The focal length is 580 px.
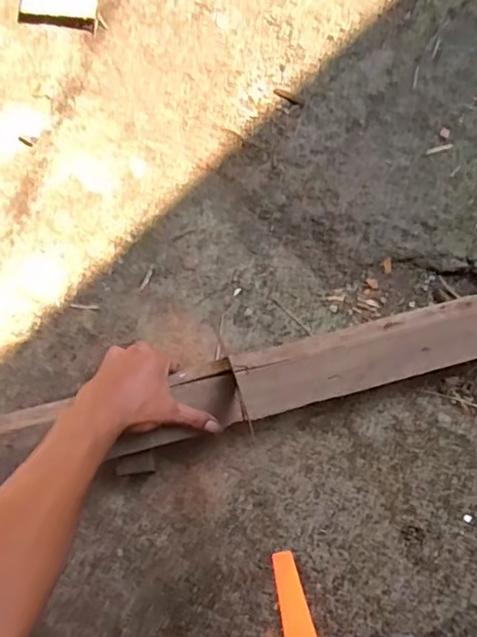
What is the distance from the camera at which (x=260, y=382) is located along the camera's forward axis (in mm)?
601

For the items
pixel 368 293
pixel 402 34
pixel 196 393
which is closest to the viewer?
pixel 196 393

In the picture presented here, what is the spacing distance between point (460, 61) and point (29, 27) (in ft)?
1.973

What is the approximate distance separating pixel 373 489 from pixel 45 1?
2.630 ft

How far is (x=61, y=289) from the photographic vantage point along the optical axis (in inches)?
29.70

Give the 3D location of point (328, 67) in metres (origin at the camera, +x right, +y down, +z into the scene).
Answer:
(0.129, -0.347, 0.853)

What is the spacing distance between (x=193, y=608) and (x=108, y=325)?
357mm

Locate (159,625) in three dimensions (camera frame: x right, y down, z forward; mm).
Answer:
(-91, 352, 630)

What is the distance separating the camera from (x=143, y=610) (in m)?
0.634

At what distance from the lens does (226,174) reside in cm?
80.6

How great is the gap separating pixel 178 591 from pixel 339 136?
621mm

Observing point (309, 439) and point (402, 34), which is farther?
point (402, 34)

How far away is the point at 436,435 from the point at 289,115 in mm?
473

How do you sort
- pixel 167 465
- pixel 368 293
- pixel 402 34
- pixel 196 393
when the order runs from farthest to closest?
pixel 402 34 → pixel 368 293 → pixel 167 465 → pixel 196 393

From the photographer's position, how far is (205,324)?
0.739 metres

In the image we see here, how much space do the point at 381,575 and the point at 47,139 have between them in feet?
2.316

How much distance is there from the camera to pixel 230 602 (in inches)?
24.91

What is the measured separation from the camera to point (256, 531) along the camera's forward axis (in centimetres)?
65.6

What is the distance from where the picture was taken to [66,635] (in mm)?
634

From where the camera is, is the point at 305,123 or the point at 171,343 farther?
the point at 305,123

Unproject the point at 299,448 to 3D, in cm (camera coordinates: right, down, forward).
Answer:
(7.4, 15.9, 68.5)

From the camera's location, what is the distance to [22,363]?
72.2cm

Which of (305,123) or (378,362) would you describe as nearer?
(378,362)
